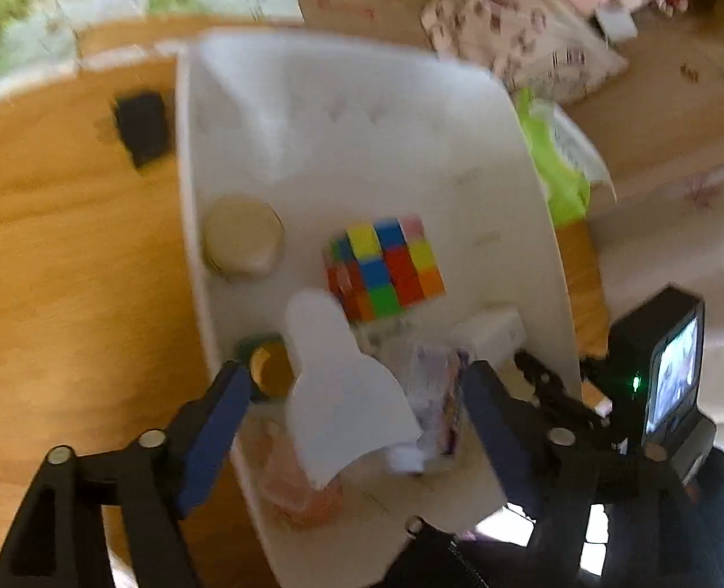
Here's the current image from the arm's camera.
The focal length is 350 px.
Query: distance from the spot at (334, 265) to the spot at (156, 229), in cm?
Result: 12.1 cm
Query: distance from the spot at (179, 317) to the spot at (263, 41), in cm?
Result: 17.6 cm
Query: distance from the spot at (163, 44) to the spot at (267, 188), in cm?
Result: 17.0 cm
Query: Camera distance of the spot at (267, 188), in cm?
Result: 23.4 cm
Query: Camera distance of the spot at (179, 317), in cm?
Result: 20.2 cm
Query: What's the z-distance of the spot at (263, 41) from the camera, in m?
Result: 0.159 m
